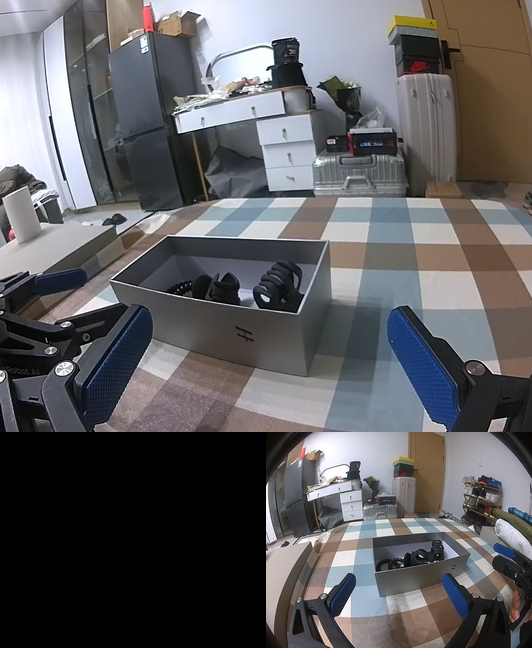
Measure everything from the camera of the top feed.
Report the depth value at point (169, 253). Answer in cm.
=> 30.0
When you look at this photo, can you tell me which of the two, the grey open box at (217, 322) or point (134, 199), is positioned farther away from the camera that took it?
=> point (134, 199)
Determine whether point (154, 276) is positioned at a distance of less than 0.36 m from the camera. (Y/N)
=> Y
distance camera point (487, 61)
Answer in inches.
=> 49.5
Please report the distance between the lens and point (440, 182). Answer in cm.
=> 126.1
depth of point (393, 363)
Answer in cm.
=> 16.9
